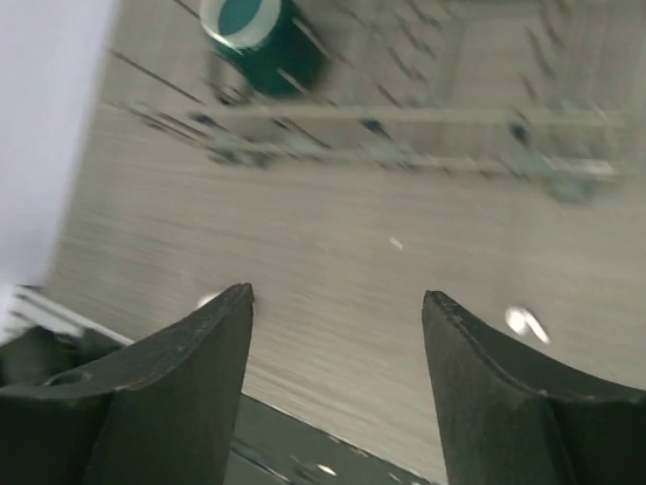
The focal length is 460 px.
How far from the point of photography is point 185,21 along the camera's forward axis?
63.7cm

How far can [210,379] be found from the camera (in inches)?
4.08

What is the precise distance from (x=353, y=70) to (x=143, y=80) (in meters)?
0.36

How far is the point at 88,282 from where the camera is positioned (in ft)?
2.21

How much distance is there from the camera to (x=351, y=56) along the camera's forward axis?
18.67 inches

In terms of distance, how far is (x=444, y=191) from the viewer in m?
0.40

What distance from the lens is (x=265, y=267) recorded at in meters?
0.50

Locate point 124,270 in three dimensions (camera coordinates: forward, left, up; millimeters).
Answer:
(630, 269, -38)

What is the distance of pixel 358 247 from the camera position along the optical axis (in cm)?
43.9

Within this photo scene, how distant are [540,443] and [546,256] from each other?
1.063 ft

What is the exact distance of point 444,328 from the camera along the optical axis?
113 millimetres

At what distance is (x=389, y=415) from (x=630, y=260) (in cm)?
22.9

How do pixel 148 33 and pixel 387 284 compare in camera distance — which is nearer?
pixel 387 284

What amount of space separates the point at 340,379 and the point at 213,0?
363 millimetres

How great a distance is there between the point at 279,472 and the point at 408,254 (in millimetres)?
250

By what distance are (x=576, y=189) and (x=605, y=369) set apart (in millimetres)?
131

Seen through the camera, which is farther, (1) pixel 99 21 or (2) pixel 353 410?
(1) pixel 99 21

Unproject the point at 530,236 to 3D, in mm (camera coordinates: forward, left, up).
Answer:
(356, -165, 5)

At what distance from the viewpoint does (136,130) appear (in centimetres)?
66.3

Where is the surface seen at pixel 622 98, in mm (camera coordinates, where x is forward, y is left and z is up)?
(332, -225, 108)

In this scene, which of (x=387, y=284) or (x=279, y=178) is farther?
(x=279, y=178)

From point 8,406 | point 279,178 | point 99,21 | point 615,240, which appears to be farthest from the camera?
point 99,21

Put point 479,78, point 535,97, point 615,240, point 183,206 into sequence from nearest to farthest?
1. point 615,240
2. point 535,97
3. point 479,78
4. point 183,206
